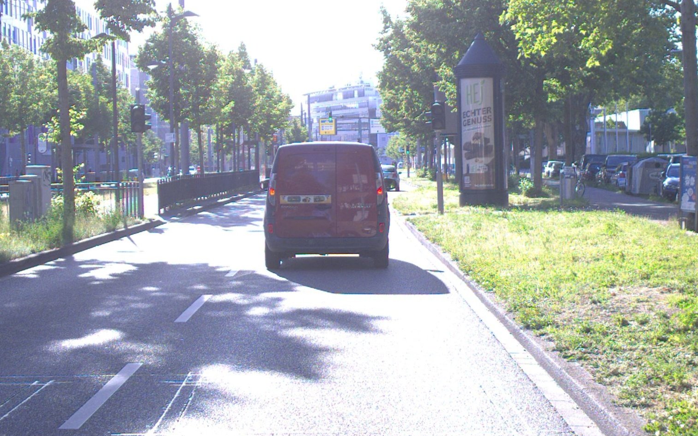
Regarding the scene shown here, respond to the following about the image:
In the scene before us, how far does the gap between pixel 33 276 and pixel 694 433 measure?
14.7m

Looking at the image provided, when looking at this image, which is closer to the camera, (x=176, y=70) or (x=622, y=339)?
(x=622, y=339)

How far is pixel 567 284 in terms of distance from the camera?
16554 millimetres

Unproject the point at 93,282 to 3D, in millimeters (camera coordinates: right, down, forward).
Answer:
(-3208, 801, 19947)

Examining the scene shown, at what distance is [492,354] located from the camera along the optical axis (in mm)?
12364

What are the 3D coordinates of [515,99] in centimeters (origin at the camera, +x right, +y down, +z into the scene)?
(512, -361, 4849)

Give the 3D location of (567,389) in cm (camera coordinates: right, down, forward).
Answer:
(146, 113, 1058)

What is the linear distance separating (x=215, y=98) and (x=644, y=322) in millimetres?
42644

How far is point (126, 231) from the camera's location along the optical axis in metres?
31.6

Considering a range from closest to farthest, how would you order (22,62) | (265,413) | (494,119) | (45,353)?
(265,413) < (45,353) < (494,119) < (22,62)

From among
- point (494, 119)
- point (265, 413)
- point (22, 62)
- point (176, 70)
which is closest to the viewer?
point (265, 413)

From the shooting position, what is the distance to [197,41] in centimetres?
5426

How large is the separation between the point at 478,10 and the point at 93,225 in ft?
84.0

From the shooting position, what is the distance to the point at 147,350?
1263 centimetres

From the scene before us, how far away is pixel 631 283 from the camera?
16400mm

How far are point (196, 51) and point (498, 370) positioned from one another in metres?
43.4

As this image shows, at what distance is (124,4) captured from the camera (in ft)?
110

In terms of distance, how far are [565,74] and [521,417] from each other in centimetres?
3839

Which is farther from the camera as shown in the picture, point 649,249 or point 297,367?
point 649,249

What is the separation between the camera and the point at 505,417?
30.9 ft

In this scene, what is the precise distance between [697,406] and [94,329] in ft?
22.7

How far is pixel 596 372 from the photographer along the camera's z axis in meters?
10.5

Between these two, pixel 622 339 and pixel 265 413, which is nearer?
pixel 265 413
